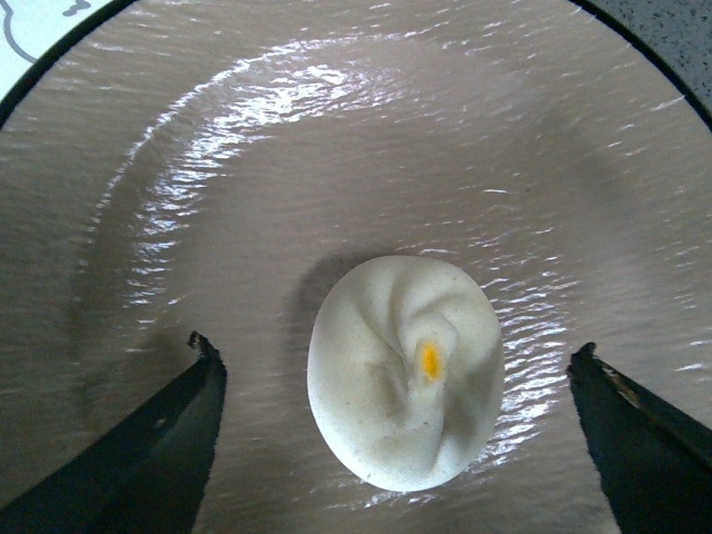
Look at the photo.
Could you tell me the width of the bun?
(A) 6.7 cm
(B) 2.2 cm
(C) 4.7 cm
(D) 3.2 cm
C
So which is further, the plate or the bun?
(A) the bun
(B) the plate
B
